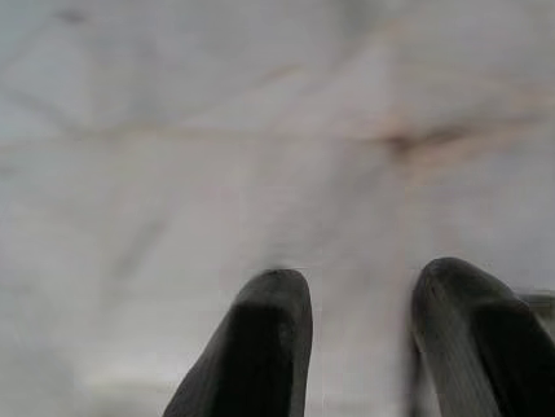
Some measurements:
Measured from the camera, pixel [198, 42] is 79.5 cm away.
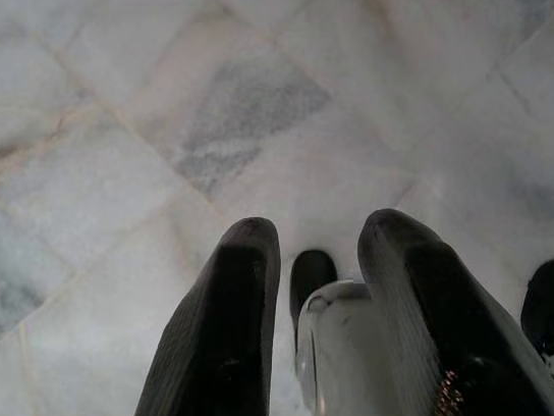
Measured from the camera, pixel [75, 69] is 69.7 cm away.
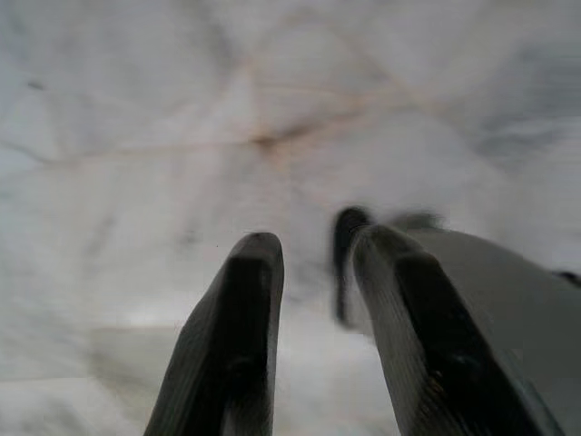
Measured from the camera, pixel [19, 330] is 76.6 cm away.
